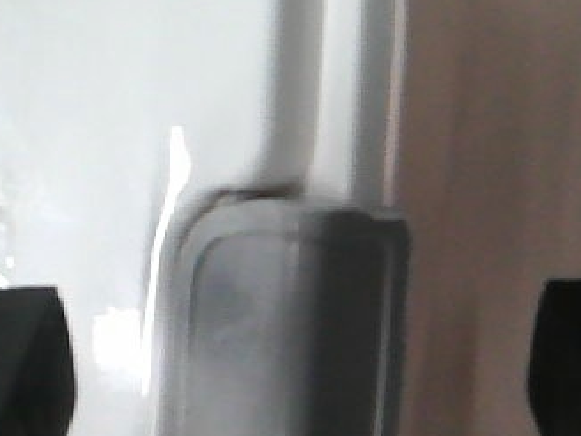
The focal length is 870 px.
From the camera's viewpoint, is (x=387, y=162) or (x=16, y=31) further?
(x=16, y=31)

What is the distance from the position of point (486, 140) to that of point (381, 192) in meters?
0.056

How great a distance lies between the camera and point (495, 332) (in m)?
0.173

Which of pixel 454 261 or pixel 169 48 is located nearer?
pixel 169 48

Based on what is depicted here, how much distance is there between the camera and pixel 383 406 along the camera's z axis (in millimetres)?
118

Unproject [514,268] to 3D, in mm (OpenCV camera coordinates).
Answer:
(45, 10, 178)

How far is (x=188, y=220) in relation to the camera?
0.128 meters

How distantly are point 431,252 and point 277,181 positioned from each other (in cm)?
4.6

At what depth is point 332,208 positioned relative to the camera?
11.1 centimetres

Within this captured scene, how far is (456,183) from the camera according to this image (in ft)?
0.515

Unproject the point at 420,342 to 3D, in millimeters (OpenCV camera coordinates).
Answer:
(22, 21, 152)

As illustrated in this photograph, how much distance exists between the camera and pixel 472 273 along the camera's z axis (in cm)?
16.5

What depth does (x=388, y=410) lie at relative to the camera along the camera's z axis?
0.118 metres

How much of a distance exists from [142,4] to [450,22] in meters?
0.052

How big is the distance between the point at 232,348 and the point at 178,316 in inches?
0.51

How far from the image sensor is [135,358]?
14.3 centimetres

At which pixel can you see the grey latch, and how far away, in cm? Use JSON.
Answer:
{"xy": [286, 392], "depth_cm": 11.4}
